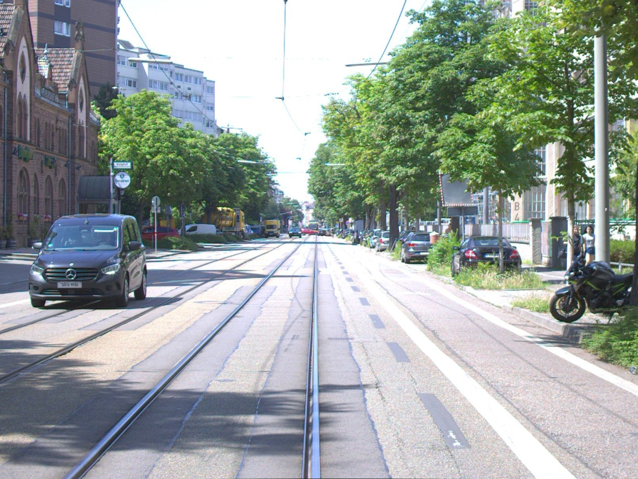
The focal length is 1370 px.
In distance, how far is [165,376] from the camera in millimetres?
14280

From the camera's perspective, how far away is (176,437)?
10.2m

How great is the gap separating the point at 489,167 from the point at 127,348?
21.8m

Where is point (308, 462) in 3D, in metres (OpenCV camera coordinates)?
(-0.07, 1.47, 9.12)

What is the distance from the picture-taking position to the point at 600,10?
75.0ft

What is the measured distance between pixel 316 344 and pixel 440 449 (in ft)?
29.0

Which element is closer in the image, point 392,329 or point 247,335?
point 247,335

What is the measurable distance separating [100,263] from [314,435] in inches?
642

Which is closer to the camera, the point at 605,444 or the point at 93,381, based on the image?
the point at 605,444

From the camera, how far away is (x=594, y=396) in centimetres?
1323

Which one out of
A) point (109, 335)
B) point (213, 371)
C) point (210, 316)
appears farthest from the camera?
point (210, 316)

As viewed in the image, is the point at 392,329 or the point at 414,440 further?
the point at 392,329

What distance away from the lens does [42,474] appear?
8.50 meters

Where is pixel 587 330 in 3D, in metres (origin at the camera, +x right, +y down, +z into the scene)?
(4.16, 1.40, 21.14)

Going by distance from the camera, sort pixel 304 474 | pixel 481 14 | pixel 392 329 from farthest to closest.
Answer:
pixel 481 14 > pixel 392 329 > pixel 304 474

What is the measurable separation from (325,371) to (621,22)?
9.67 meters

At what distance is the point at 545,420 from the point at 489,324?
12.2 meters

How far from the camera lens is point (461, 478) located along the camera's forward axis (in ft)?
27.9

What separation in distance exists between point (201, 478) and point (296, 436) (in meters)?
1.78

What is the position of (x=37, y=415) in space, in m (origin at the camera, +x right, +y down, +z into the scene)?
(-2.30, 1.42, 11.17)

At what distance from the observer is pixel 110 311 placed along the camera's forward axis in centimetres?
2503

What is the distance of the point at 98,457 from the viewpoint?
9.20 m

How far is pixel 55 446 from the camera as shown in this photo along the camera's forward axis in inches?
378
